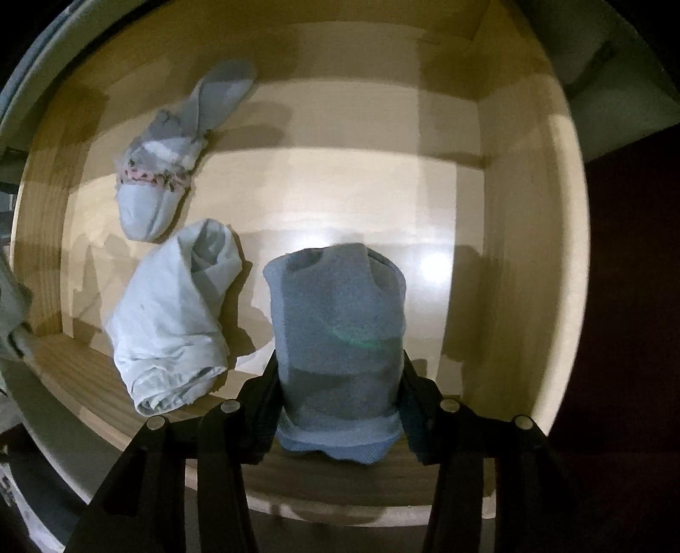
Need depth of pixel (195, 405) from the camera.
~13.9cm

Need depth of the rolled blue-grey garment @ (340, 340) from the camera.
~8.3cm

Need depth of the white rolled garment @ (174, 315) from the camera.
~10.8cm

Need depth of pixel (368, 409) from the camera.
~8.4cm

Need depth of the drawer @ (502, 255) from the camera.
~11.4cm

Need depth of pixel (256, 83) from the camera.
~13.4cm

